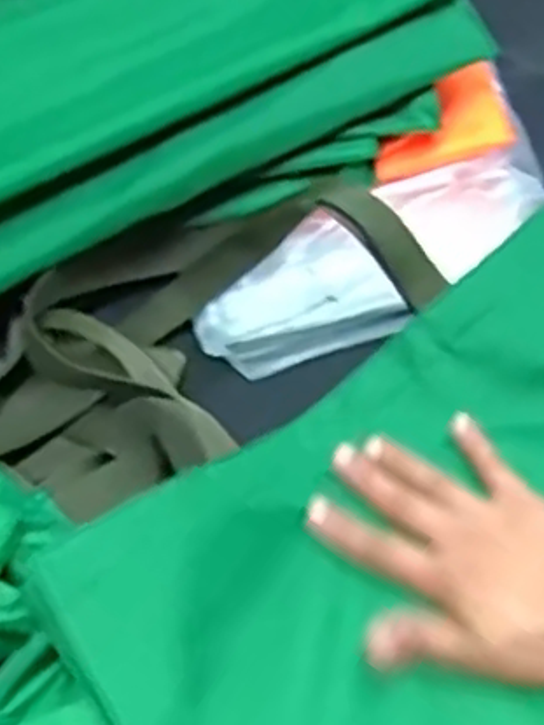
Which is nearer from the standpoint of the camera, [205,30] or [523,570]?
[523,570]

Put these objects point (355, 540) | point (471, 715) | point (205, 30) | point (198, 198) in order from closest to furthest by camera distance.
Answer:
point (471, 715), point (355, 540), point (205, 30), point (198, 198)

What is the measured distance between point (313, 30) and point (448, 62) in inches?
3.41

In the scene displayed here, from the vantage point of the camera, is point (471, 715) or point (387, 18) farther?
point (387, 18)

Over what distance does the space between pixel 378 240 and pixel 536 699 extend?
24.4 centimetres

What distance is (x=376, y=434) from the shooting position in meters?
0.541

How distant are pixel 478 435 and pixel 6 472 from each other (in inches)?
9.61

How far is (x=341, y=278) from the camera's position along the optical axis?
0.598 m

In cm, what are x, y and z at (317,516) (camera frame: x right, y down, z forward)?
(2.4, 7.7, 50.7)

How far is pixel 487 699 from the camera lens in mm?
448

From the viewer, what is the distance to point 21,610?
471 mm

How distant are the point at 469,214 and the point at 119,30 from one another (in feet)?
0.735

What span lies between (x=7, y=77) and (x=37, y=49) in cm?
2.2

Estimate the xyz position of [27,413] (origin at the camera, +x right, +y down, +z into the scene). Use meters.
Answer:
(-0.130, 0.027, 0.557)

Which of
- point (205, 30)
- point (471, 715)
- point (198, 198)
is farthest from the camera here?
point (198, 198)

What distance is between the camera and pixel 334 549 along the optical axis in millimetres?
497

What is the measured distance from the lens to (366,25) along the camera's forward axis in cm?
56.5

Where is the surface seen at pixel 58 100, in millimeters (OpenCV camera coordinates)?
(-116, -144, 559)

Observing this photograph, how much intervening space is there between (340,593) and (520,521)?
3.65 inches

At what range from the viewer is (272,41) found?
554mm

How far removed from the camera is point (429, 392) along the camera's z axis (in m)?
0.544

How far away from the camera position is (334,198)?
534 mm

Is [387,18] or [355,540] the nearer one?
[355,540]
